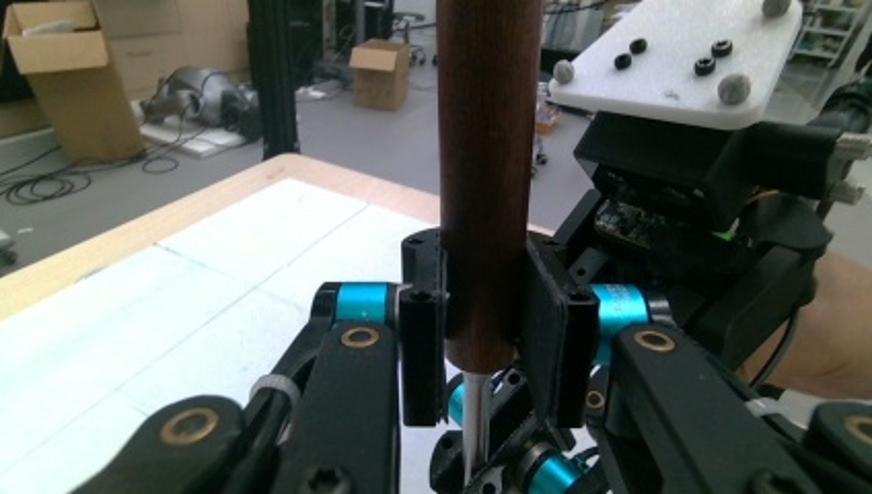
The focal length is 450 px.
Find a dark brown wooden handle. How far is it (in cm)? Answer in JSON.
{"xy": [488, 29], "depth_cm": 7.5}
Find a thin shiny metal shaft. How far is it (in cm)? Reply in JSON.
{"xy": [476, 381], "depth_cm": 10.1}
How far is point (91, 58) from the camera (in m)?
1.639
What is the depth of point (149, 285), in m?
0.393
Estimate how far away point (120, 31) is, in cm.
225.7
